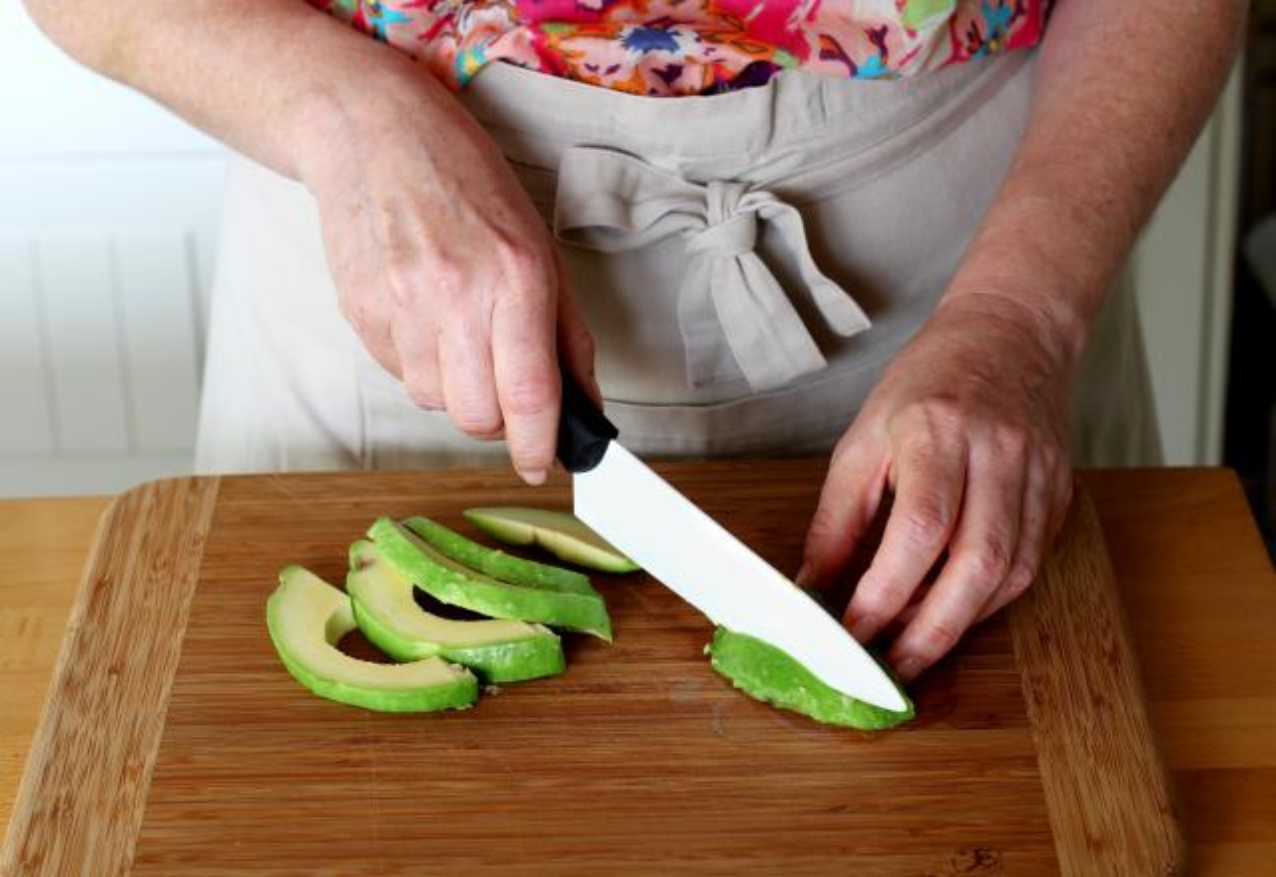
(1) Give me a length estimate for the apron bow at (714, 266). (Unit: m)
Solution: 0.132
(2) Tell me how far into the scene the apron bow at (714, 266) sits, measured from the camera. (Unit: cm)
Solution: 113.9
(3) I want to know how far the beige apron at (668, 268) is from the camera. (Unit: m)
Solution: 1.155
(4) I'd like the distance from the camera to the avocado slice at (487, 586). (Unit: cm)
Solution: 105.5
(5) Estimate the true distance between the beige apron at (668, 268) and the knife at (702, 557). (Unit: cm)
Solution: 15.6
